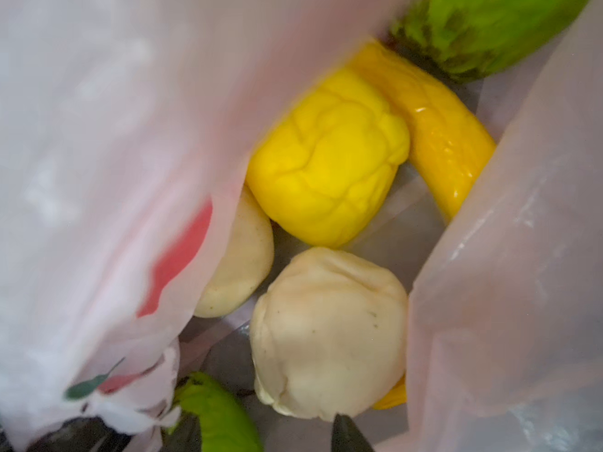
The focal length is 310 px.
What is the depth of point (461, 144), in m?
0.120
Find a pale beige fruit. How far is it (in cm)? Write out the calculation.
Pixel: (327, 324)
Endpoints: (249, 331), (405, 336)
Size in the image = √((405 - 249)² + (336 - 331)²) = 156 px
Actual size ≈ 6.2 cm
Depth = focal length × actual size / size in the image = 310 × 6.2 / 156 = 12.3 cm
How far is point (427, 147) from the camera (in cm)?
12.4
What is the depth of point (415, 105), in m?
0.122
